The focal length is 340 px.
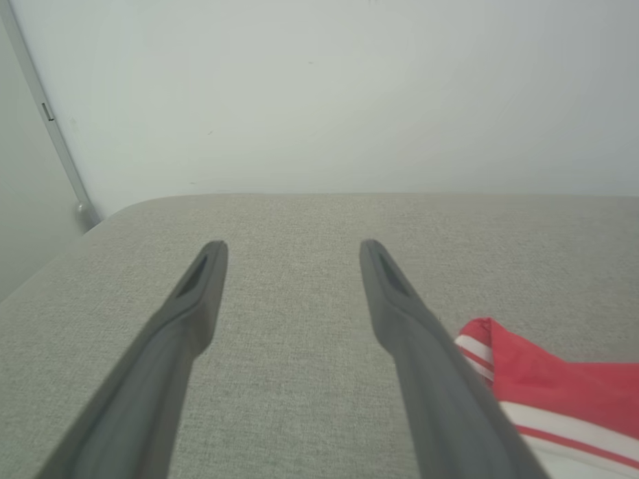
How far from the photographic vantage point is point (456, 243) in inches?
13.74

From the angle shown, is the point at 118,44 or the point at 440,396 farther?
the point at 118,44

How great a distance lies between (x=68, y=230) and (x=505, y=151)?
0.942 metres

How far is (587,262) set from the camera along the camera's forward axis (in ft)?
1.023

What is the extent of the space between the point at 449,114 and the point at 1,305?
684 millimetres

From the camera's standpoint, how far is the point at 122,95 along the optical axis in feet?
2.120

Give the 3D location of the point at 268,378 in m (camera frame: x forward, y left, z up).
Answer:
(0.231, 0.035, -0.094)

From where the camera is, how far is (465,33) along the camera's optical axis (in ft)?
1.732

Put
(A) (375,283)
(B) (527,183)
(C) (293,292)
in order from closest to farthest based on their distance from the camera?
(A) (375,283) → (C) (293,292) → (B) (527,183)

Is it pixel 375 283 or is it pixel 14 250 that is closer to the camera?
pixel 375 283

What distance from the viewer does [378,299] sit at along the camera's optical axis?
86 millimetres

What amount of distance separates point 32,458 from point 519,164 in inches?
29.66

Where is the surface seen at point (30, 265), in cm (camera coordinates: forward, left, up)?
(65.9, 59.3, -5.5)

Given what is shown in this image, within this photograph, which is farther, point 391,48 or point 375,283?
point 391,48

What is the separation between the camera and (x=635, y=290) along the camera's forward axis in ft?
0.911

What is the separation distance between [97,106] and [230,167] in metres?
0.299

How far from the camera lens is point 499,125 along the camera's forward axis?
59.8 cm

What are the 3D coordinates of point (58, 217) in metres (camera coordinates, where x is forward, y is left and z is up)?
(0.724, 0.584, 0.050)

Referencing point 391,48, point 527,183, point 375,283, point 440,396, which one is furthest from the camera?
point 527,183

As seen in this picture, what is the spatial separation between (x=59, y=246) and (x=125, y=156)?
25.4 centimetres

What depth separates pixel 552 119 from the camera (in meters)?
0.583

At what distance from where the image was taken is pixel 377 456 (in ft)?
0.627

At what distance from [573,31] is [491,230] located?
15.91 inches
